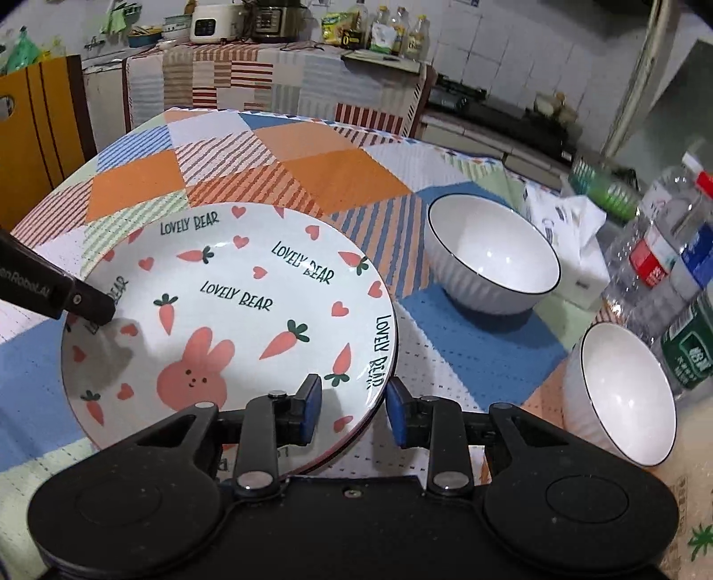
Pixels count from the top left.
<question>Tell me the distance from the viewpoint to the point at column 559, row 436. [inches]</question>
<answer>2.7</answer>
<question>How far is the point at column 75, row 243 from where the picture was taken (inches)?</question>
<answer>9.7</answer>
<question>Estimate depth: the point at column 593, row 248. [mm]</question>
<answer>277</answer>
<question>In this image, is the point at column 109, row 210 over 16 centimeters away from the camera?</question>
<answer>yes</answer>
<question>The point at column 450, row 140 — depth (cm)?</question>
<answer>108.9</answer>
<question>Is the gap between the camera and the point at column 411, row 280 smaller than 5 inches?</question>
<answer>no</answer>
